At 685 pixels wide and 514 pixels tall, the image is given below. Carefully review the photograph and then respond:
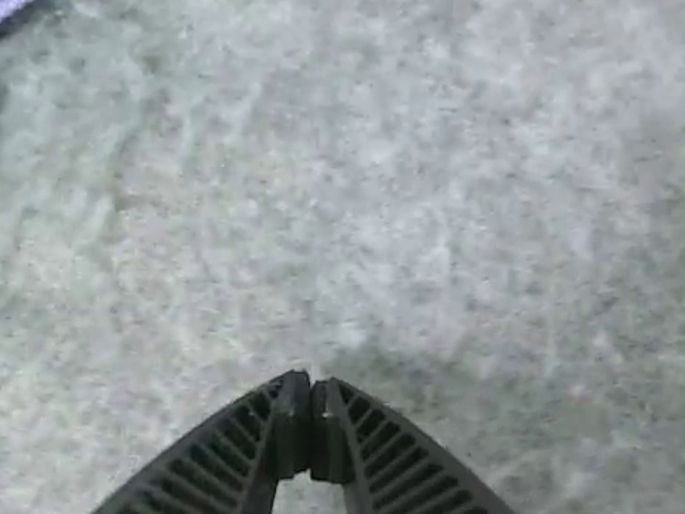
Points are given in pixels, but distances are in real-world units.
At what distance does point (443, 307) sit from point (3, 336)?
9.0cm

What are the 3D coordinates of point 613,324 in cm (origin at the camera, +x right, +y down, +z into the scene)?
(5.5, 1.4, 13.2)

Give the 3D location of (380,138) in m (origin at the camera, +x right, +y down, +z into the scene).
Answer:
(0.008, -0.025, 0.141)

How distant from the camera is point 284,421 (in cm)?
11.2

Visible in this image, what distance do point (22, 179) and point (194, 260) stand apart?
40 millimetres

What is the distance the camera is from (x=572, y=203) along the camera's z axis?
0.137 metres

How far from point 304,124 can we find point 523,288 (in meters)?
0.057

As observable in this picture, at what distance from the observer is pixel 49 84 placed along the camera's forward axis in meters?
0.146

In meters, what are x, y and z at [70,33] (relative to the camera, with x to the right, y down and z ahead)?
(-0.058, -0.048, 0.147)

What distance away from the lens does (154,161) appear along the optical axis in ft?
0.467

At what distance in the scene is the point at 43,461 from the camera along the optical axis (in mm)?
134

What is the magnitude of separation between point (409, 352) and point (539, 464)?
0.111 ft

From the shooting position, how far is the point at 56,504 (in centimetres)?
13.3

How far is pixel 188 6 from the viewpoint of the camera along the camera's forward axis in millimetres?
147

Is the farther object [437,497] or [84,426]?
[84,426]

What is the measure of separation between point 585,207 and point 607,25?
1.56 inches

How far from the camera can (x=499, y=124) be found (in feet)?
0.460

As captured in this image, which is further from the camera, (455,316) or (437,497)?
(455,316)

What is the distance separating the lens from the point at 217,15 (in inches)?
5.77
